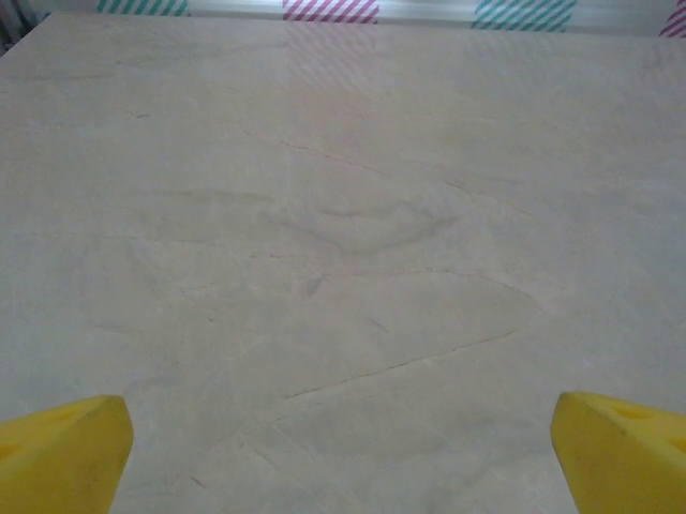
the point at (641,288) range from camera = 0.20 m
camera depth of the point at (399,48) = 0.34 m
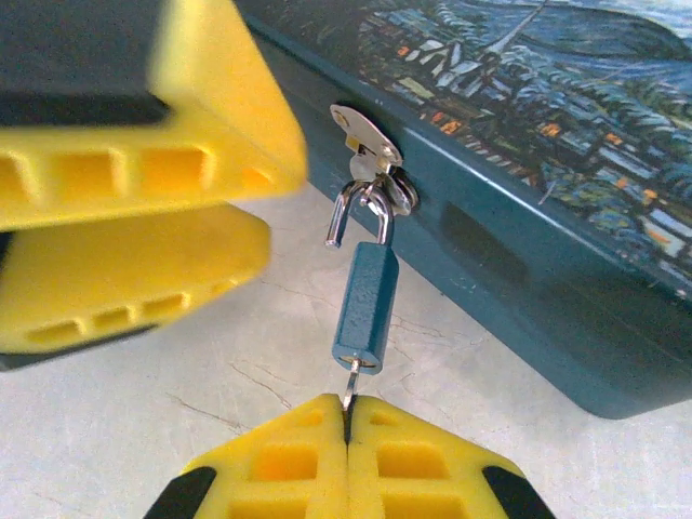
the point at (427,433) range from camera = 0.07 m
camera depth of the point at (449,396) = 0.13 m
